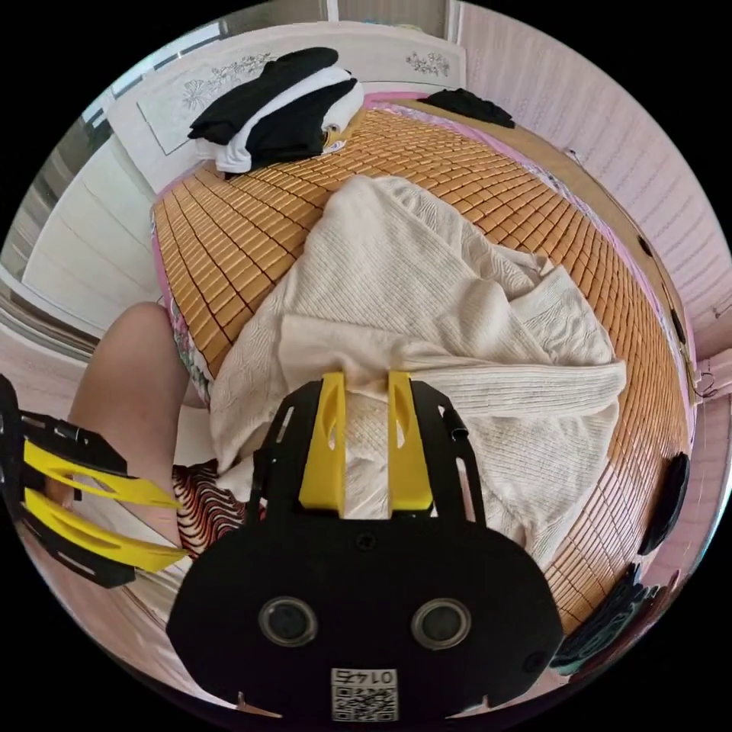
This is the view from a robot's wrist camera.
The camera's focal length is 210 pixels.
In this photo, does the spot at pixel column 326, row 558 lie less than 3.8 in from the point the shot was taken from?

yes

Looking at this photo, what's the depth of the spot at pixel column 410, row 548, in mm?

42 mm

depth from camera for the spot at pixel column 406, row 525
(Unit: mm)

47 mm

